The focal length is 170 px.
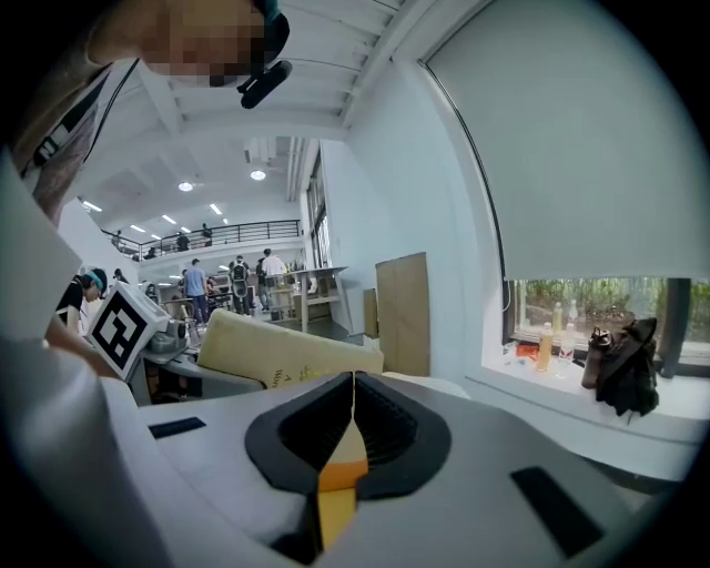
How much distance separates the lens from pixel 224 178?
3805 mm

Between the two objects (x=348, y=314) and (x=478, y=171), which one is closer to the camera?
(x=478, y=171)

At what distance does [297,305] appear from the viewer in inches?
104.47

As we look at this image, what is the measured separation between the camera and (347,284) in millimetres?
2314

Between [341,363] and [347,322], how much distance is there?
1619 mm

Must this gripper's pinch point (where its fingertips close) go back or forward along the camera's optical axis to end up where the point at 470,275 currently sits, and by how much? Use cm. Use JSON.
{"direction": "forward", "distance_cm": 60.3}

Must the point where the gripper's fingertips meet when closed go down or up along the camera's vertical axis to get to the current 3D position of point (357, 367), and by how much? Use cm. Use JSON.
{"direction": "down", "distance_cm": 4.2}

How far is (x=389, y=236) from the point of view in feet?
4.255

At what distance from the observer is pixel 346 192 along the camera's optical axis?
6.447ft

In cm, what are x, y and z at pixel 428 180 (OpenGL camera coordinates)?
(43.6, 65.5, -84.1)

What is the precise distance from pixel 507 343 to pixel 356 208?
181.3cm

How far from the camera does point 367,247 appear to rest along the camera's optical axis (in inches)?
65.59

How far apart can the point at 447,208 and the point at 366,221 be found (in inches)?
37.55

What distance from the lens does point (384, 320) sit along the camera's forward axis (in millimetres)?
1474

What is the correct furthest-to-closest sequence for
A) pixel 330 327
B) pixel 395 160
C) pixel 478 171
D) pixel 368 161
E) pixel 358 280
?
1. pixel 330 327
2. pixel 358 280
3. pixel 368 161
4. pixel 395 160
5. pixel 478 171

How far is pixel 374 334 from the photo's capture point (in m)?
1.631

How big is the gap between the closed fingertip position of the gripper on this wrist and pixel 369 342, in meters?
1.637

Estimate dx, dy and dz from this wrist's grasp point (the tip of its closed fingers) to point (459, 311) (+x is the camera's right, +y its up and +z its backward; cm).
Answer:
(55.8, -5.6, -69.0)

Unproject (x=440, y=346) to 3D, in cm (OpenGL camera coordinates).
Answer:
(52.8, -34.6, -93.7)

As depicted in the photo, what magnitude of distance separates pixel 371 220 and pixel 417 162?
0.705m

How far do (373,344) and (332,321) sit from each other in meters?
1.146

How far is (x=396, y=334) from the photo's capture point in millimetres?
1310

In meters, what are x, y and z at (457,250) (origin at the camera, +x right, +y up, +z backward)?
(0.523, 0.206, -0.765)

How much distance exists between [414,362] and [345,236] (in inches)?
68.34

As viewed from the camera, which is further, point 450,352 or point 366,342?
point 366,342

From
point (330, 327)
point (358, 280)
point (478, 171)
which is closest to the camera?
point (478, 171)

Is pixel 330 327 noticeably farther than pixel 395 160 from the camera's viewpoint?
Yes
